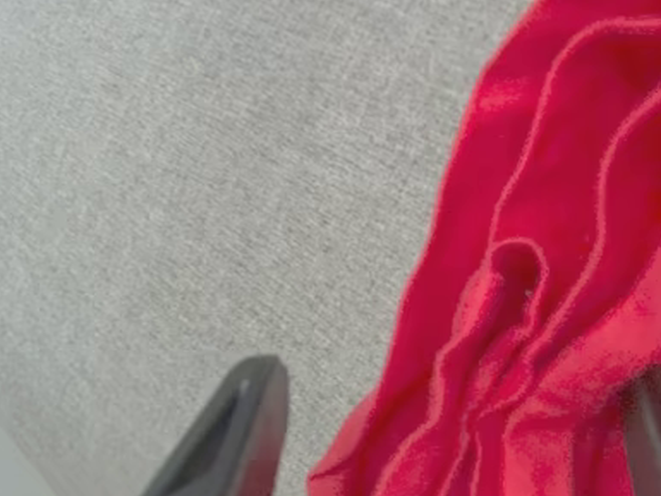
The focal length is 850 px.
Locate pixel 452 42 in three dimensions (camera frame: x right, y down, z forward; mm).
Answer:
(29, -48, 200)

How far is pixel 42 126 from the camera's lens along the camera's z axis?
1.061 ft

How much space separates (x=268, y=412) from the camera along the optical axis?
98 mm

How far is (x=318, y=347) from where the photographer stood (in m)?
0.200

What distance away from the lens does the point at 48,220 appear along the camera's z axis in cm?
29.9

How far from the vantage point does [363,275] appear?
0.643ft

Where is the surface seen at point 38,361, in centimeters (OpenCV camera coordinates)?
(-9.4, 3.7, 28.4)

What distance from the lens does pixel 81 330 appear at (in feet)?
0.889

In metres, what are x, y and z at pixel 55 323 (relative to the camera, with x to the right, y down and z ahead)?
(-0.088, 0.025, 0.281)

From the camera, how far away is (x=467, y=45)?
19.6 cm

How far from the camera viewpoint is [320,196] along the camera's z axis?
0.214 meters

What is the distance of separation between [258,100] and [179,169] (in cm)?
3.4

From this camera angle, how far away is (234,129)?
24.6 cm
